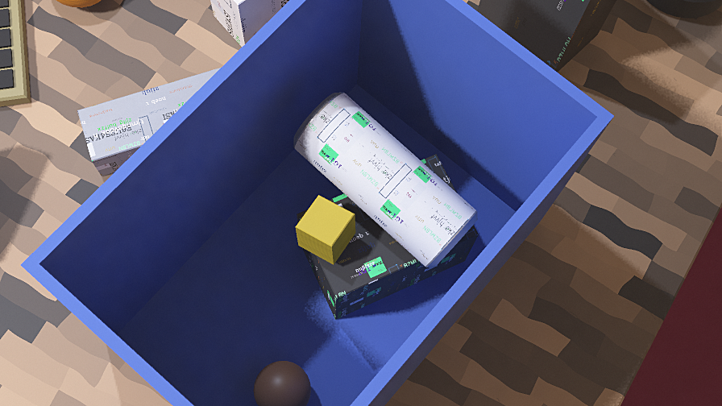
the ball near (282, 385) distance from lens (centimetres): 71
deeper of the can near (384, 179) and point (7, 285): point (7, 285)
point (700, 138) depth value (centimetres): 83
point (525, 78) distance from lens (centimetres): 62
